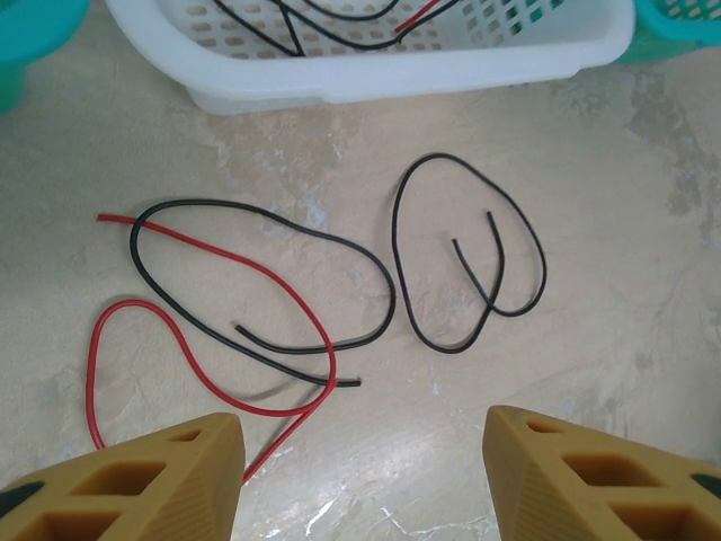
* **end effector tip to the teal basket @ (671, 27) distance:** 0.303 meters
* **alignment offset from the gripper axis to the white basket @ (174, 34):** left: 0.058 meters, up: 0.078 meters
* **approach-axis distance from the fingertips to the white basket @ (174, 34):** 0.083 meters
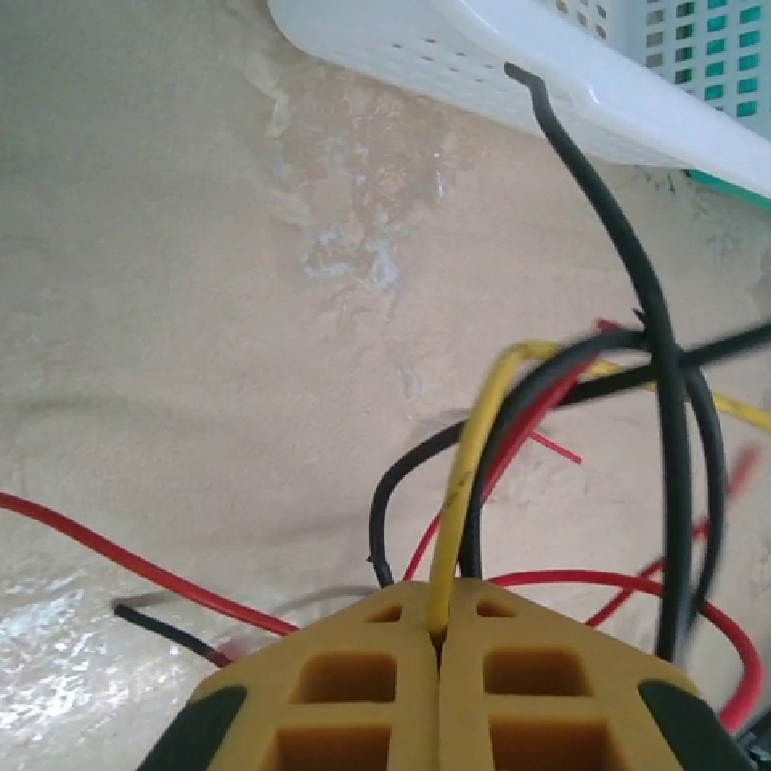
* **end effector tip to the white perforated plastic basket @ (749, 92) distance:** 0.287 meters
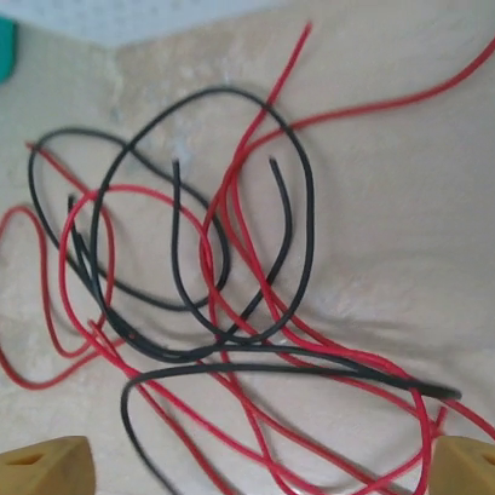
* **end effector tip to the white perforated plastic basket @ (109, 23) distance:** 0.225 meters
